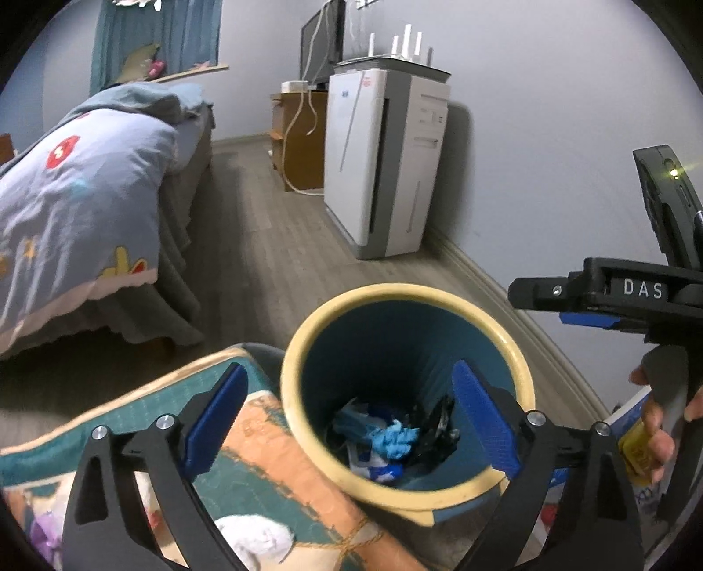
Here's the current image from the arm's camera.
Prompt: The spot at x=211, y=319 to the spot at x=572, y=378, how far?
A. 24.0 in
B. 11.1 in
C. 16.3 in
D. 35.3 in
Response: D

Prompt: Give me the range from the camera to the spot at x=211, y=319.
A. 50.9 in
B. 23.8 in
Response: B

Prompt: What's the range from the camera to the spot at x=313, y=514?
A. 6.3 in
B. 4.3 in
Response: A

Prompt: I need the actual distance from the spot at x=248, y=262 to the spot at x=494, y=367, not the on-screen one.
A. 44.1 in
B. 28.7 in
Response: B

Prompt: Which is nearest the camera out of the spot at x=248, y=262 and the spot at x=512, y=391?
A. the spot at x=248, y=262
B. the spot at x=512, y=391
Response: B

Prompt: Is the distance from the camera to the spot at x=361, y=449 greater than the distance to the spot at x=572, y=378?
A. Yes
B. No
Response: B

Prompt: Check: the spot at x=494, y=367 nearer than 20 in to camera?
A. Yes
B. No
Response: A

